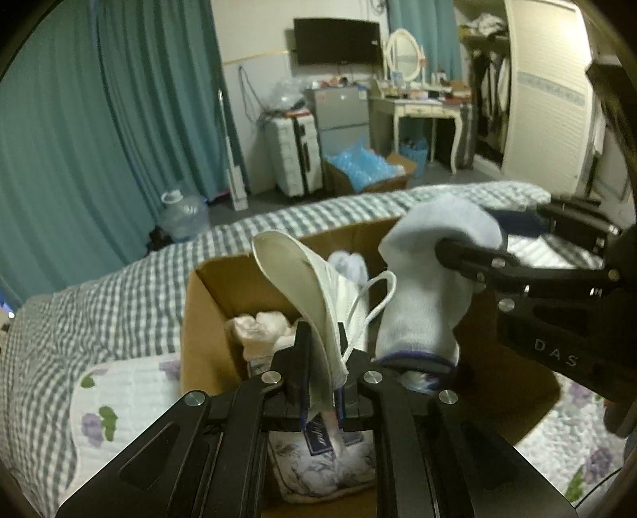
Query: Where in the image can you see the white suitcase?
Result: (295,155)
Query: How much distance lies between the surface at (395,108) and the sock at (422,287), point to point?
Result: 184.1 cm.
Query: Checking: how far is the open cardboard box at (223,279) from my camera right now?
Result: 17.9 cm.
Query: Find the white face mask and give the pixel.
Result: (307,287)
